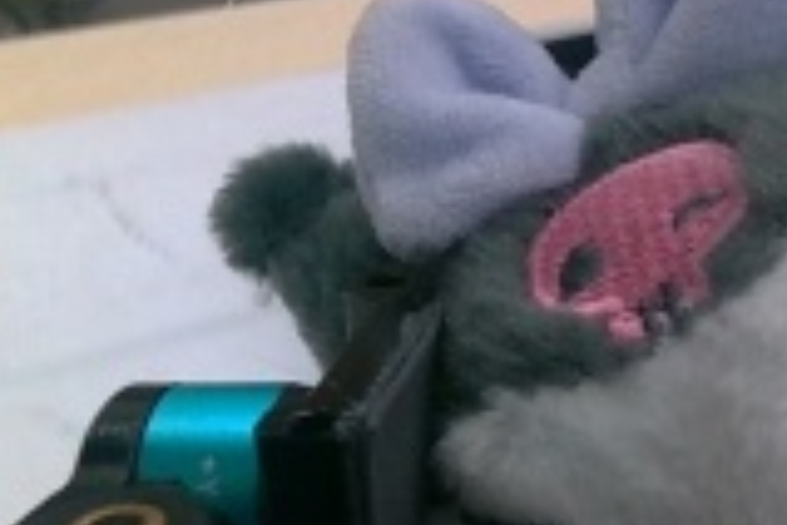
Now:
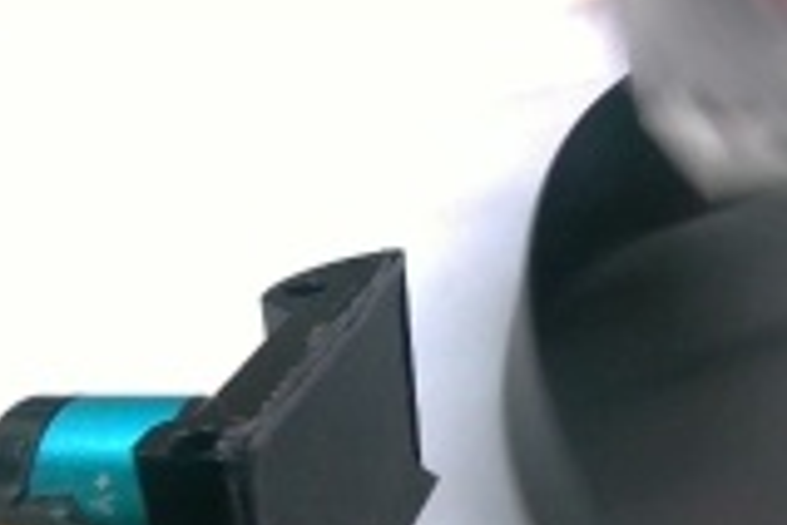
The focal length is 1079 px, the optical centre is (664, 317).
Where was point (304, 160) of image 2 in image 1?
[234, 152]
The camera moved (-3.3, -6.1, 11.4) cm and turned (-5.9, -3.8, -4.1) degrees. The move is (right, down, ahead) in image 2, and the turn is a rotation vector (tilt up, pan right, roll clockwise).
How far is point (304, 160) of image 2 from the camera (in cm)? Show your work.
In image 1: (234, 152)
Lens distortion: small
Without the rotation = (234, 152) rotated by (5.9, 3.8, 4.1) degrees = (323, 13)
Shift in y = 13 - 160 = -147 px
Pixels from centre = 13 - 317 = -304 px
Depth = (focal length * move down - pixels from centre * move ahead) / shift = (1079 * (-6.1) - (-304) * 11.4) / (-147) = (-6581.9 - (-3465.6)) / (-147) = -3116.3 / (-147) = 21.2 cm
